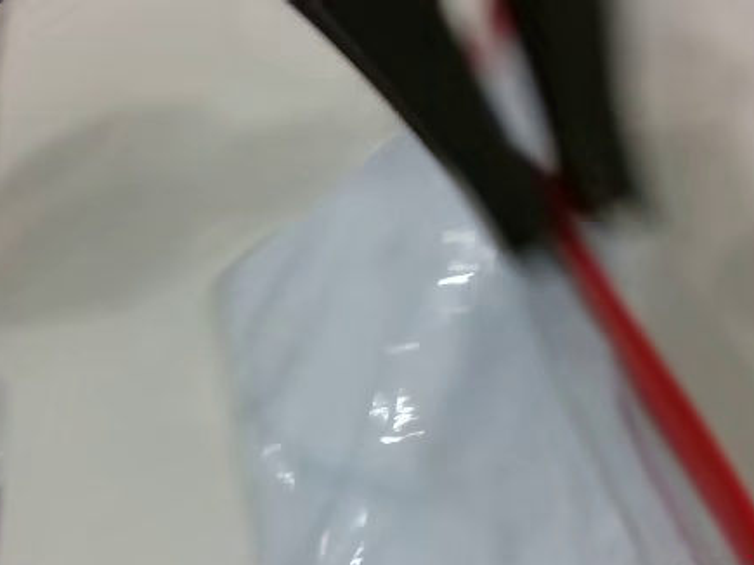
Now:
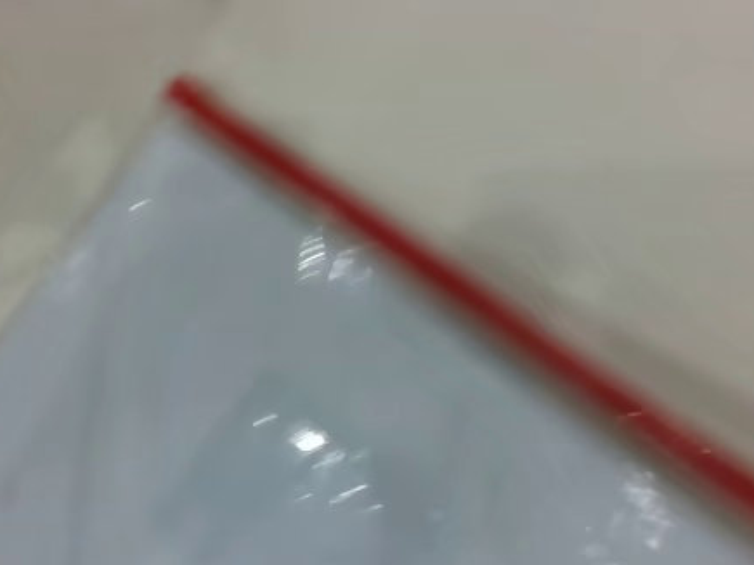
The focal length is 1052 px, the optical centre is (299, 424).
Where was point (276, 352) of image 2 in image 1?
out of view
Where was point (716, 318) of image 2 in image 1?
out of view
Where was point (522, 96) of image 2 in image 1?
out of view
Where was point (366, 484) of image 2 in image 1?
out of view
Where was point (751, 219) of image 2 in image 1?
out of view
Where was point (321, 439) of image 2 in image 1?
out of view
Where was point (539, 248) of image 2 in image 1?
out of view
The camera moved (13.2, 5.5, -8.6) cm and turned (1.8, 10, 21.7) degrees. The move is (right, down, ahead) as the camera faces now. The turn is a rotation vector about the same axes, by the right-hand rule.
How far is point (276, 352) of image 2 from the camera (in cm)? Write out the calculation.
In image 1: out of view, so can't triangulate
Depth ≈ 33.8 cm
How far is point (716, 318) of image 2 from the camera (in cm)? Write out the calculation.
In image 1: out of view, so can't triangulate
Depth ≈ 27.2 cm
